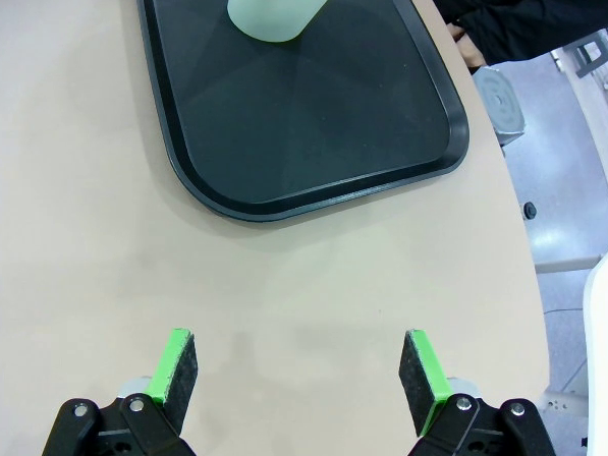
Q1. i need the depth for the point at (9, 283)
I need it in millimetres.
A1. ~177 mm.

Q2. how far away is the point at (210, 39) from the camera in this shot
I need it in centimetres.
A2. ~24.7 cm.

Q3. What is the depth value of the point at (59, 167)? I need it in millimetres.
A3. ~201 mm.

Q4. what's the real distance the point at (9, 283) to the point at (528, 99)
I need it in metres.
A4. ~2.166 m.

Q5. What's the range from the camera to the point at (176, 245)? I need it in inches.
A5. ~8.8 in.

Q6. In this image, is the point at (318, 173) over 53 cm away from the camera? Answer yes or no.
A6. No.

